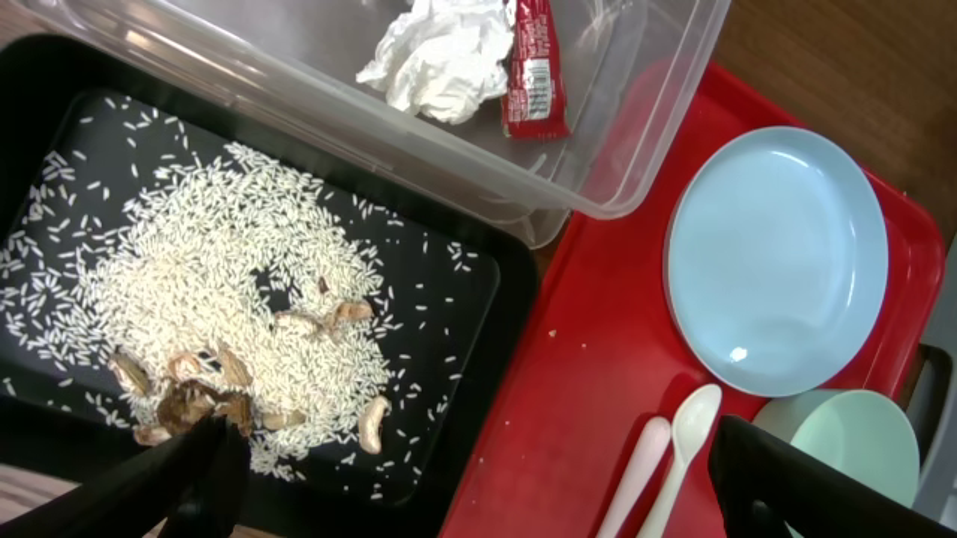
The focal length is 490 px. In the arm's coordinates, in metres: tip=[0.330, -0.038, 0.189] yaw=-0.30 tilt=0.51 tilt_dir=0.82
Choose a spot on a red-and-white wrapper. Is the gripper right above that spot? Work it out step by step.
Red-and-white wrapper: pixel (533, 102)
Spot straight below the gripper: (397, 326)
Offset right in the image ≈ 0.074 m
Offset up in the image ≈ 0.131 m
Image right, in the arm's axes = (cos(yaw), sin(yaw)) = (cos(-0.30), sin(-0.30)) = (0.955, -0.296)
Image up, in the arm's axes = (-sin(yaw), cos(yaw)) = (0.296, 0.955)
Move = offset right * image right + offset up * image up = 0.074 * (0.955, -0.296) + 0.131 * (0.296, 0.955) = (0.109, 0.103) m
New position = tip + move = (0.330, -0.038) + (0.109, 0.103) = (0.439, 0.065) m
Distance to move = sqrt(0.109^2 + 0.103^2) = 0.150 m
Lined up (within 0.02 m)? 0.150 >= 0.02, so no
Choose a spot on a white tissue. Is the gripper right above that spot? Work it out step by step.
White tissue: pixel (437, 69)
Spot straight below the gripper: (397, 326)
Offset right in the image ≈ 0.017 m
Offset up in the image ≈ 0.141 m
Image right, in the arm's axes = (cos(yaw), sin(yaw)) = (cos(-0.30), sin(-0.30)) = (0.955, -0.296)
Image up, in the arm's axes = (-sin(yaw), cos(yaw)) = (0.296, 0.955)
Move = offset right * image right + offset up * image up = 0.017 * (0.955, -0.296) + 0.141 * (0.296, 0.955) = (0.058, 0.130) m
New position = tip + move = (0.330, -0.038) + (0.058, 0.130) = (0.388, 0.092) m
Distance to move = sqrt(0.058^2 + 0.130^2) = 0.142 m
Lined up (within 0.02 m)? 0.142 >= 0.02, so no
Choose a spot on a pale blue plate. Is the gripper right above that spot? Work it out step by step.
Pale blue plate: pixel (775, 271)
Spot straight below the gripper: (397, 326)
Offset right in the image ≈ 0.273 m
Offset up in the image ≈ 0.035 m
Image right, in the arm's axes = (cos(yaw), sin(yaw)) = (cos(-0.30), sin(-0.30)) = (0.955, -0.296)
Image up, in the arm's axes = (-sin(yaw), cos(yaw)) = (0.296, 0.955)
Move = offset right * image right + offset up * image up = 0.273 * (0.955, -0.296) + 0.035 * (0.296, 0.955) = (0.271, -0.047) m
New position = tip + move = (0.330, -0.038) + (0.271, -0.047) = (0.601, -0.085) m
Distance to move = sqrt(0.271^2 + (-0.047)^2) = 0.275 m
Lined up (within 0.02 m)? 0.275 >= 0.02, so no
